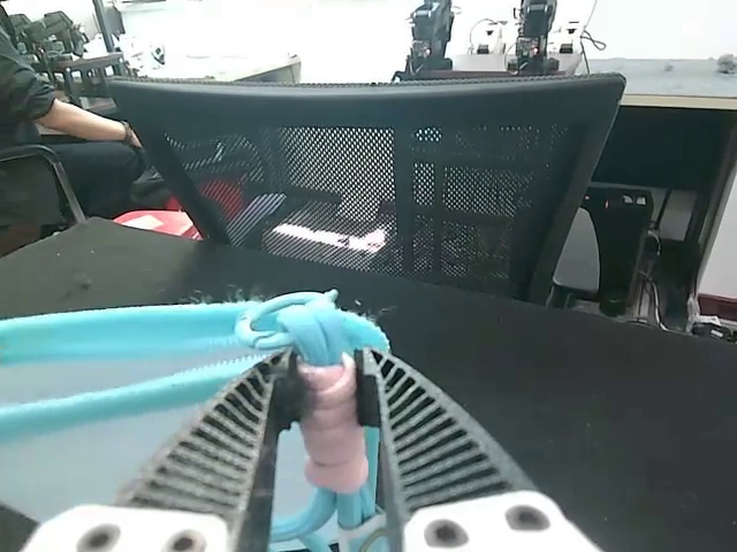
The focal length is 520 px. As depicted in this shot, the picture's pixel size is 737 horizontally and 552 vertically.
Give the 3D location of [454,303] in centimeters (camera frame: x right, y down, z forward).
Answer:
(6.8, 2.3, 45.5)

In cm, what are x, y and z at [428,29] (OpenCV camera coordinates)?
(10.5, -50.0, 105.2)

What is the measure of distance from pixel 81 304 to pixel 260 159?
0.219 metres

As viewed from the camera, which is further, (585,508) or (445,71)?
(445,71)

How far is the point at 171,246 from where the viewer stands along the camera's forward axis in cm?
57.7

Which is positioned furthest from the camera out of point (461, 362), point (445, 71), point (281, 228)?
point (445, 71)

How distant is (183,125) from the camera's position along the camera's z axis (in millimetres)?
487

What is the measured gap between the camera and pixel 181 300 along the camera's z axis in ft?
1.601

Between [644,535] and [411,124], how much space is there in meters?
0.321

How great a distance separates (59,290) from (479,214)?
1.369ft

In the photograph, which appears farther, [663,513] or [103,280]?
[103,280]

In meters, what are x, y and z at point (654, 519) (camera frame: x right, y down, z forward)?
(0.150, 0.132, 0.282)

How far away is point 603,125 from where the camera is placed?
400 mm

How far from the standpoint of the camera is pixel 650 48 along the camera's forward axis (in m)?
1.325

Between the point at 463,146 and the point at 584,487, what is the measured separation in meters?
0.267

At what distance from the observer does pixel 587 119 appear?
0.396 metres

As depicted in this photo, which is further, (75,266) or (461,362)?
(75,266)

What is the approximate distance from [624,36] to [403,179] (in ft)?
3.871

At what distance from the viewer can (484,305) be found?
17.65 inches

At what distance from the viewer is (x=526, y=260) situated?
19.00 inches

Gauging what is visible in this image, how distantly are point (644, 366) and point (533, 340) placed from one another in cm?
7.8

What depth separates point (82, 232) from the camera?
2.035 feet

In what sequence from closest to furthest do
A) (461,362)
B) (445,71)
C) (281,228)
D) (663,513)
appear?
(663,513) < (461,362) < (281,228) < (445,71)
